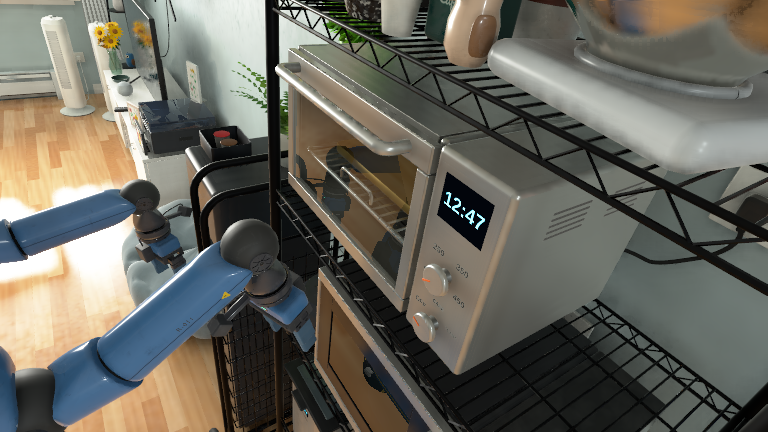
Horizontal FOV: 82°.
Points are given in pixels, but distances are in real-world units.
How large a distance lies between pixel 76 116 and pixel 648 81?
4.334m

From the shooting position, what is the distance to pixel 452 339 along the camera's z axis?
519 millimetres

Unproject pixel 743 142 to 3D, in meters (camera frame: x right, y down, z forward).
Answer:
(0.218, -0.045, 0.268)

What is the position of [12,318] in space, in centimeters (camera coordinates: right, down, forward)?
(-164.4, 45.4, 195.3)

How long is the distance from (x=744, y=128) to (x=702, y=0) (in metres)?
0.081

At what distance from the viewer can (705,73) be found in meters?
0.301

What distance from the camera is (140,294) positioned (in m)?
1.860

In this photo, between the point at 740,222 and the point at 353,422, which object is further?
the point at 353,422

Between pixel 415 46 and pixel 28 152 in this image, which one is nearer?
pixel 415 46

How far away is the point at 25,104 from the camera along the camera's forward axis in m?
3.695

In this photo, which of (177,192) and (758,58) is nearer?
(758,58)

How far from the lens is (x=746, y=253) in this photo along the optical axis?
0.577 metres

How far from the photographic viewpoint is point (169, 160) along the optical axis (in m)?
2.426

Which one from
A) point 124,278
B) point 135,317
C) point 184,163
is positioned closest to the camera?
point 135,317

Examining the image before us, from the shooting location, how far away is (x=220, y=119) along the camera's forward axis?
264.1 cm

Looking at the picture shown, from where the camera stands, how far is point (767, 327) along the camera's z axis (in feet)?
1.891

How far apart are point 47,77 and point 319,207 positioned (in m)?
4.260

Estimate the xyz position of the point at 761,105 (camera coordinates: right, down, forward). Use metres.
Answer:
(0.263, -0.077, 0.308)

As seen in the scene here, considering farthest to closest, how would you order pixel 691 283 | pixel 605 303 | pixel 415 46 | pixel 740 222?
pixel 605 303, pixel 691 283, pixel 415 46, pixel 740 222

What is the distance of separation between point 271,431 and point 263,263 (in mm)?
1252

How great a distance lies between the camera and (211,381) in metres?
1.819

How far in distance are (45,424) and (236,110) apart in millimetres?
2028

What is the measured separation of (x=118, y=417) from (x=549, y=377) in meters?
1.670
